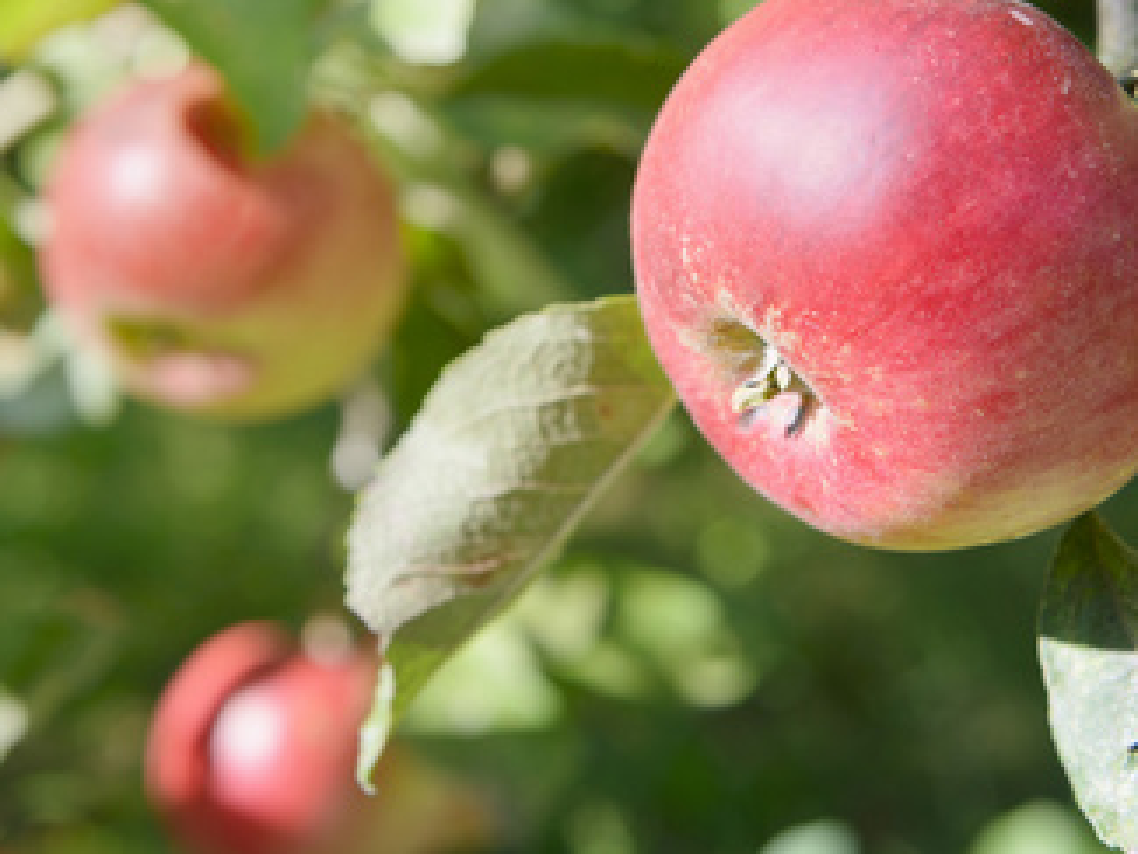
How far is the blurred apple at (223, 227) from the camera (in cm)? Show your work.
Opposite edges: (40, 250), (405, 250)
Actual size ≈ 5.9 cm
Size in the image = 405 − 40 = 365 px
Focal length ≈ 4950 px
Distance = focal length × actual size / size in the image = 4950 × 5.9 / 365 = 80.0 cm
